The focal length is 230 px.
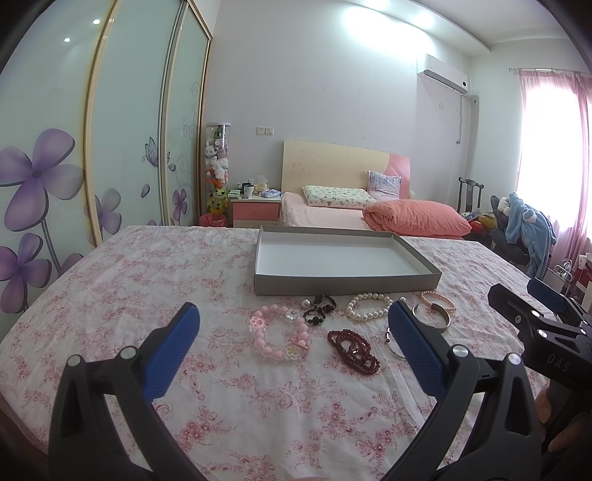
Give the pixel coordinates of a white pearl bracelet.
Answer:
[367, 307]

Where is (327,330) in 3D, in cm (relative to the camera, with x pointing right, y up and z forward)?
(4.0, -11.1, 26.8)

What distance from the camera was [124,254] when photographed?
1.260 ft

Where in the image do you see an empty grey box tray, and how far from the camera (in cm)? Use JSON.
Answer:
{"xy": [343, 283], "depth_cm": 32.5}

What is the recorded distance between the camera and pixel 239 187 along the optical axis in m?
2.308

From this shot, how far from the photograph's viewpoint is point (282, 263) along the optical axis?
0.414m

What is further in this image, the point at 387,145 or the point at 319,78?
the point at 387,145

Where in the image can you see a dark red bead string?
(353, 350)

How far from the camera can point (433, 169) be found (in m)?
2.466

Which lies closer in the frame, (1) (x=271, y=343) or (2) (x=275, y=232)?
(1) (x=271, y=343)

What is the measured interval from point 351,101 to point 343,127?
1.081 feet

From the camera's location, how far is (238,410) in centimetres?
15.7

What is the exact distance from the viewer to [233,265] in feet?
1.299

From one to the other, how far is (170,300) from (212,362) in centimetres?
13.1

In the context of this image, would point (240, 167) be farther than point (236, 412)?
Yes

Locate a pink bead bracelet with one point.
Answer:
[279,337]

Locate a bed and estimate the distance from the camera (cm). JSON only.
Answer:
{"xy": [333, 214], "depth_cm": 180.9}

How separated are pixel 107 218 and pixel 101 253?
66.0 cm

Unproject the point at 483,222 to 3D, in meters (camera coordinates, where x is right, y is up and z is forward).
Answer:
(2.021, 0.205, 1.814)

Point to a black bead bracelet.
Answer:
[319, 310]

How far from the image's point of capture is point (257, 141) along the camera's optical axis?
7.097ft

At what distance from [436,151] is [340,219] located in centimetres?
191.4

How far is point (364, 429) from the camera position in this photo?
0.143m
